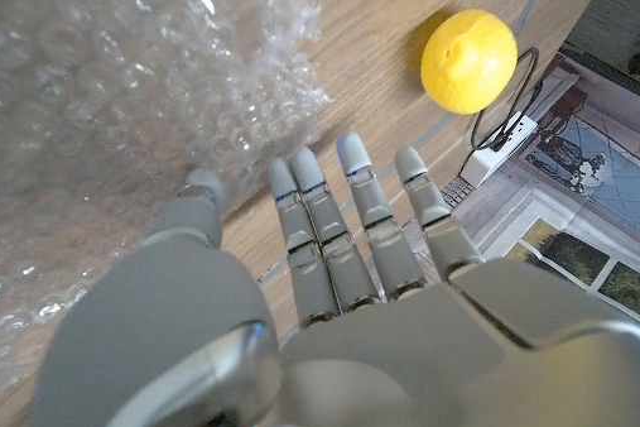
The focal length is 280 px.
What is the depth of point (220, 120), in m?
0.133
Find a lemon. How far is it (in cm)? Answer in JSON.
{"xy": [470, 49], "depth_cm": 17.5}
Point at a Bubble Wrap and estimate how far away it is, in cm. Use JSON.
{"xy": [102, 94], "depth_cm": 9.6}
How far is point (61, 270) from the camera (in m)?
0.129
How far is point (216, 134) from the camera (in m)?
0.137
